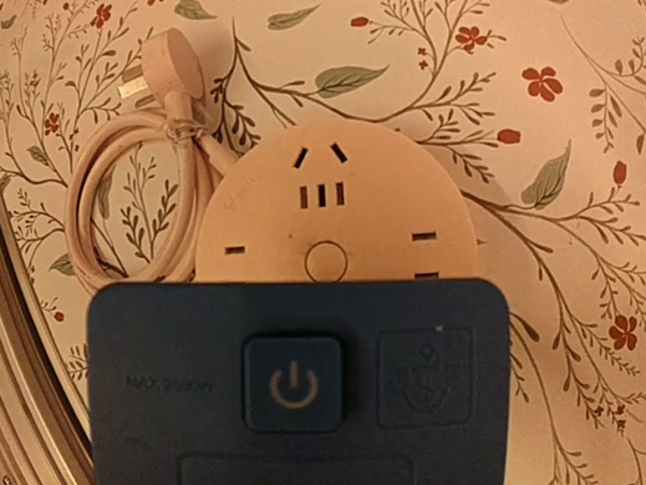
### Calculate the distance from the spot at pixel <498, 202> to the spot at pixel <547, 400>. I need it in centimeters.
8.0 cm

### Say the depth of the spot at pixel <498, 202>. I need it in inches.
6.1 in

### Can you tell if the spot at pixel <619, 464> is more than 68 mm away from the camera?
yes

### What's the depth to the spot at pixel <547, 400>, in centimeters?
14.3 cm

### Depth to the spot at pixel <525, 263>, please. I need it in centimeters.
15.0 cm

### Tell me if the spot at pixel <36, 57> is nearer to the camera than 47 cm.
yes

